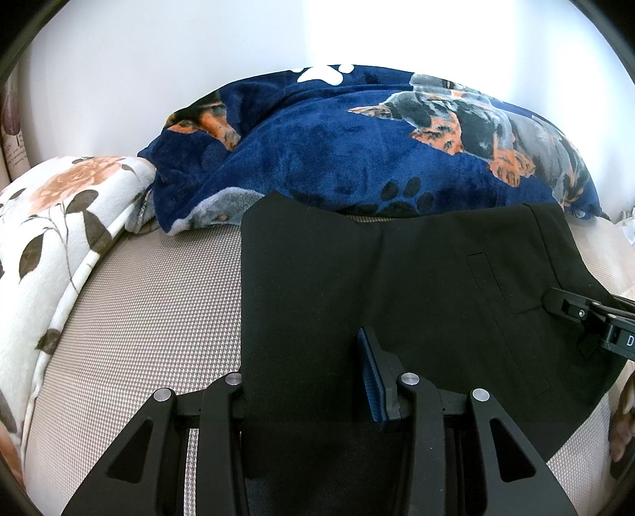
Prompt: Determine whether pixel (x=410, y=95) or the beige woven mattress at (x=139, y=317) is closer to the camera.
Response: the beige woven mattress at (x=139, y=317)

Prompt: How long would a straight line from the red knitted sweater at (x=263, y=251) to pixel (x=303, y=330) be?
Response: The camera can't see the red knitted sweater from here.

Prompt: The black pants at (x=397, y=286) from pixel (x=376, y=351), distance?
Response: 6.9 centimetres

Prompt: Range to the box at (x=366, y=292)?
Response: I can't tell, because I don't see any box.

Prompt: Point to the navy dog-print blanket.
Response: (x=337, y=151)

